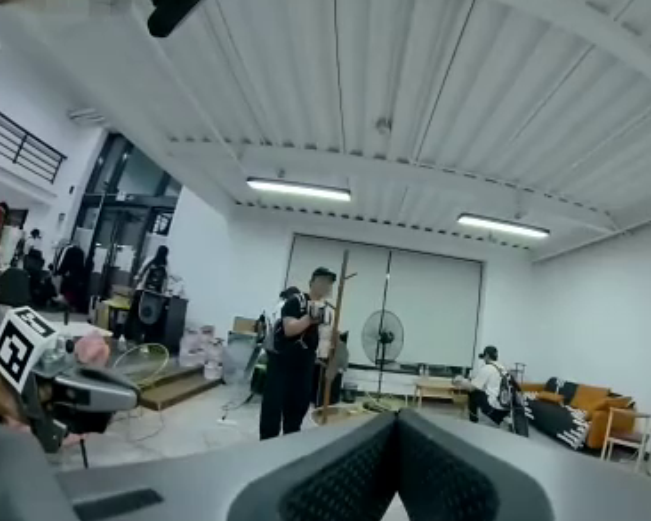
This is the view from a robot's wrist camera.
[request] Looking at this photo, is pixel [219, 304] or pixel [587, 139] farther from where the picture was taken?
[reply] pixel [219, 304]
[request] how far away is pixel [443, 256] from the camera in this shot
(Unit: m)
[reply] 4.44 meters
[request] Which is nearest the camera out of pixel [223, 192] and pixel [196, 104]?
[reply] pixel [196, 104]
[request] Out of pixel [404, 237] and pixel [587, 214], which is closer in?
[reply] pixel [587, 214]
